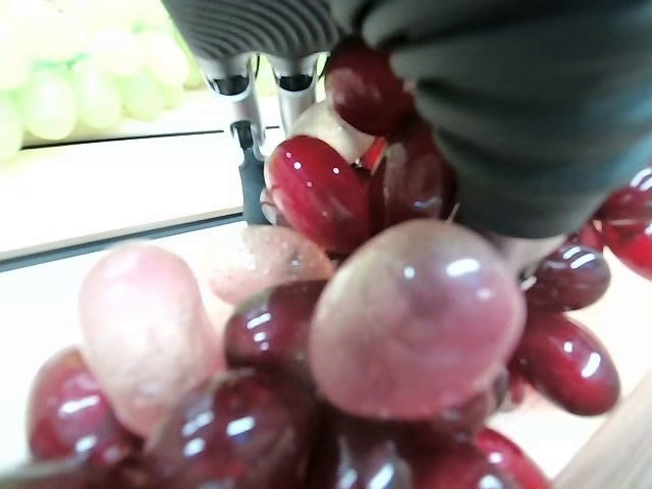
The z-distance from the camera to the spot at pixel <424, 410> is 7.5 cm.
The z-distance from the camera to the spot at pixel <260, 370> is 7.9 cm.
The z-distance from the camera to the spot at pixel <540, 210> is 6.6 cm.
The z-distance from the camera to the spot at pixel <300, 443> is 7.2 cm.
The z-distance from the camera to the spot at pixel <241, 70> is 11.8 cm.
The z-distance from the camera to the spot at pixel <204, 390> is 7.3 cm.
